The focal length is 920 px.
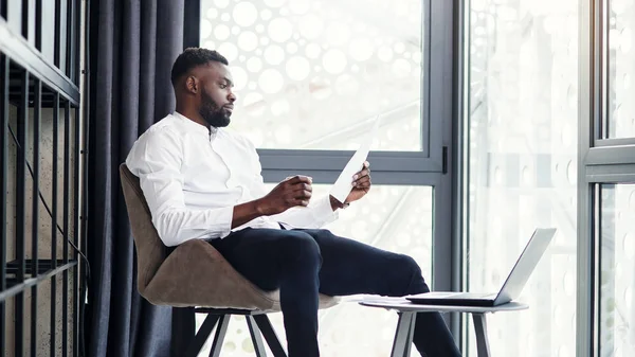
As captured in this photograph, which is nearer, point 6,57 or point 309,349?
point 6,57

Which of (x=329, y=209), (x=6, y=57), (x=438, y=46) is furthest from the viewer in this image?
(x=438, y=46)

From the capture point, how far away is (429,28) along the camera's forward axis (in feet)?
12.0

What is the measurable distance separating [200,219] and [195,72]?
0.60 metres

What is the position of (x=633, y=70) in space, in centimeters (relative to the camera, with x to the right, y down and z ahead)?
(78, -27, 226)

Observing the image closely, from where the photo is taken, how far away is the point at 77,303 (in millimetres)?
3053

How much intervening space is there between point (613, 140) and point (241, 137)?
1176 millimetres

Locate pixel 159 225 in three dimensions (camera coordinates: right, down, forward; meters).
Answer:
(-0.42, 0.12, 2.45)

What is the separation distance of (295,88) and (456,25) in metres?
0.68

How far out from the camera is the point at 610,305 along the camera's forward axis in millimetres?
2348

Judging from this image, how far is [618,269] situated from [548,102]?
2.21 feet

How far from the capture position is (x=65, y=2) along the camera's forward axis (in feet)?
9.27

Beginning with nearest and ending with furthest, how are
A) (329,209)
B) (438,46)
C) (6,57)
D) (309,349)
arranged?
1. (6,57)
2. (309,349)
3. (329,209)
4. (438,46)

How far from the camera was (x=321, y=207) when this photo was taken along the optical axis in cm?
275

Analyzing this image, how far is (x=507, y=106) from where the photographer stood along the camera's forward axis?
3170mm

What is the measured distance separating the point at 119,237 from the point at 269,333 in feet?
2.98

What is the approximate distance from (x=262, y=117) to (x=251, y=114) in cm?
5

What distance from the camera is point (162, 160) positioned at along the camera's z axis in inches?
100

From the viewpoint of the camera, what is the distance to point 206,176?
2.72 m

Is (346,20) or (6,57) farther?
(346,20)

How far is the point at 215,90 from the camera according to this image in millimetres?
2842

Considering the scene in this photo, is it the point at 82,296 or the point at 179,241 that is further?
the point at 82,296

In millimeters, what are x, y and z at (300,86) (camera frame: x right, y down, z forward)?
(-69, -365, 3635)
